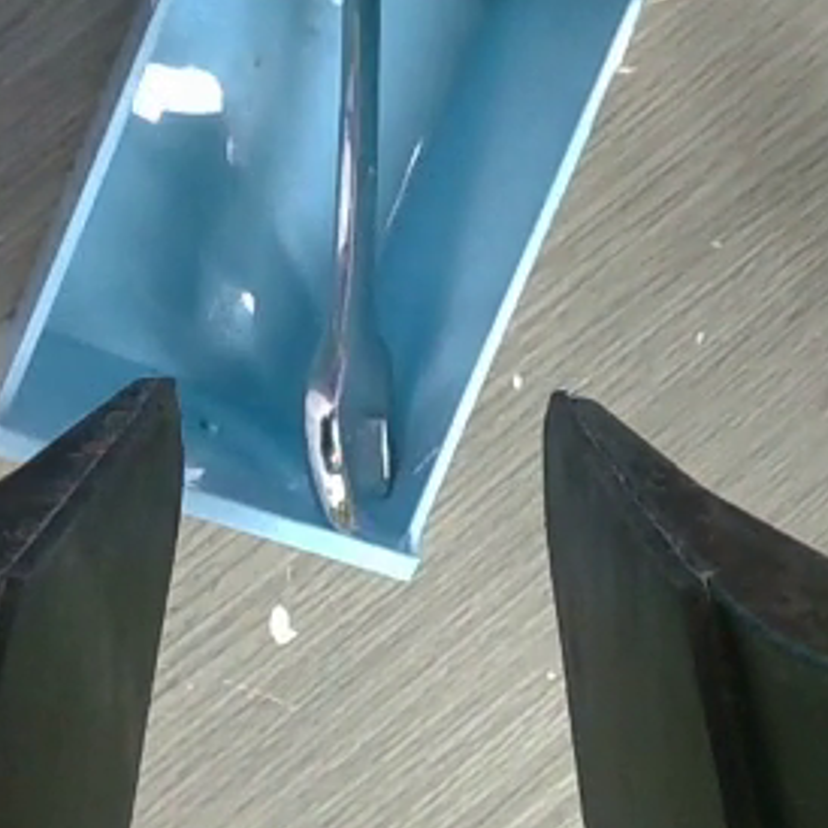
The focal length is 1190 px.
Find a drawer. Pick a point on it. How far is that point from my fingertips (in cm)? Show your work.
Where the fingertips would meet: at (357, 409), depth ≈ 14.9 cm
Drawer: at (188, 252), depth ≈ 25.6 cm
Ahead = object depth − fingertip depth = 25.6 − 14.9 = 10.7 cm
Right of the fingertips ≈ -3.8 cm
Down from the fingertips ≈ -2.2 cm
Straight-line distance = √(ahead² + right² + down²) = √(10.7² + (-3.8)² + (-2.2)²) = 11.6 cm
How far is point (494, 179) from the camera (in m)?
0.223
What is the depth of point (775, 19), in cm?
28.8
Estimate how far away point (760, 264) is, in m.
0.298
